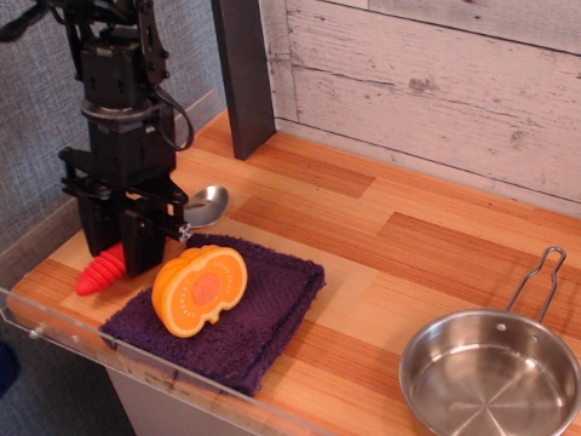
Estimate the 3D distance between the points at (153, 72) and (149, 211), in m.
0.083
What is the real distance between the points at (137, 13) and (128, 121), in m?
0.061
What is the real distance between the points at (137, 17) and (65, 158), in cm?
11.8
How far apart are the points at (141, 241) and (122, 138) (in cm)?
6.4
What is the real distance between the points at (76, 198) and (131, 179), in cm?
4.6
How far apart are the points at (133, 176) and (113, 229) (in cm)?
5.8
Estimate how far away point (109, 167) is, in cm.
45.0
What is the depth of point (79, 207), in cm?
47.5
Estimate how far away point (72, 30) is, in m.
0.412
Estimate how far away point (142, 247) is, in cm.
46.4
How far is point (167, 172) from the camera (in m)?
0.472
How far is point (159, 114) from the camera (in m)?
0.455
